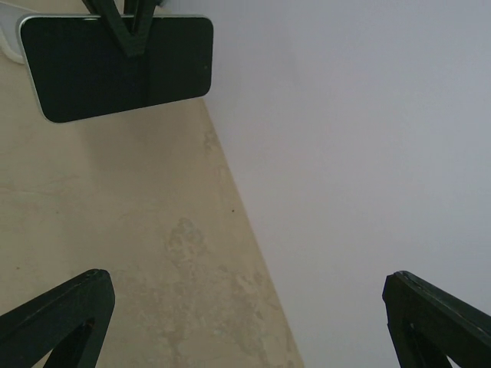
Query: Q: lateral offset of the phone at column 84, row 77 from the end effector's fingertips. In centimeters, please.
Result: About 11.9 cm to the left, I think.
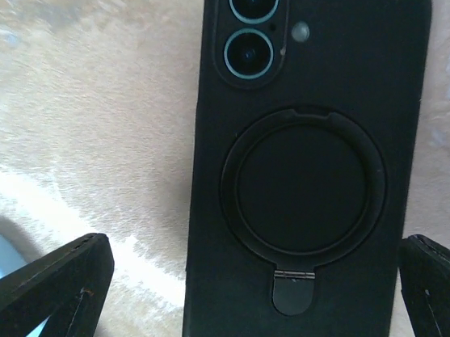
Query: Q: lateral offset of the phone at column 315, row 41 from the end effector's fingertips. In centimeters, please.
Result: About 2.0 cm to the right, I think.
